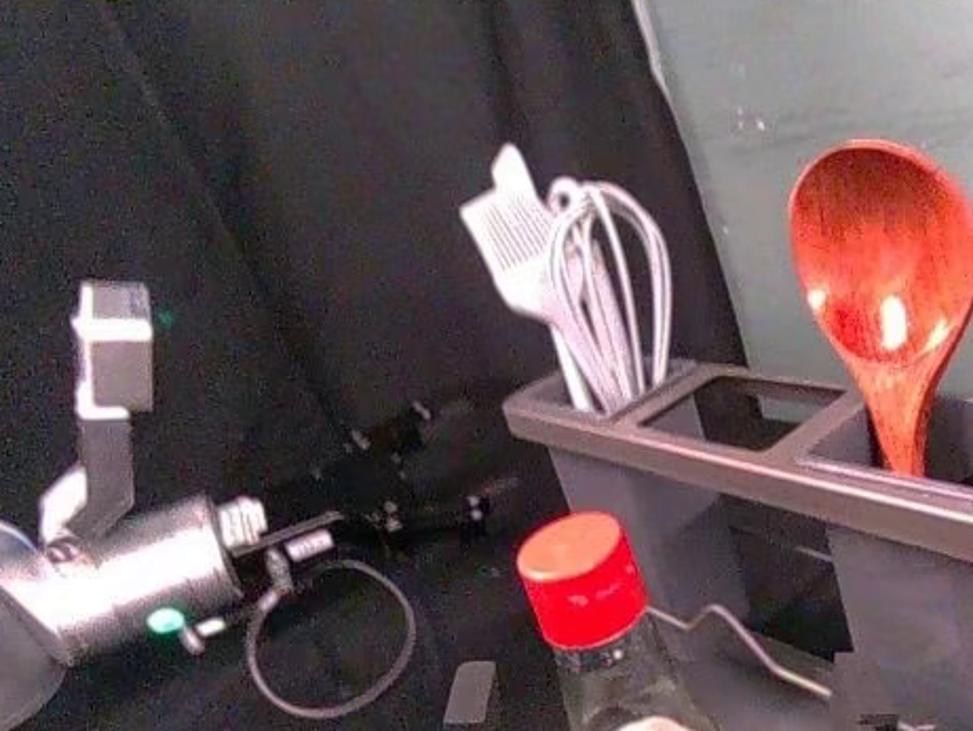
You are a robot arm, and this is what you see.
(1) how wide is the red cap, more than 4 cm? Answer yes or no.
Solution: No.
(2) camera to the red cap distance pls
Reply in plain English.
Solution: 20.5 cm from the camera.
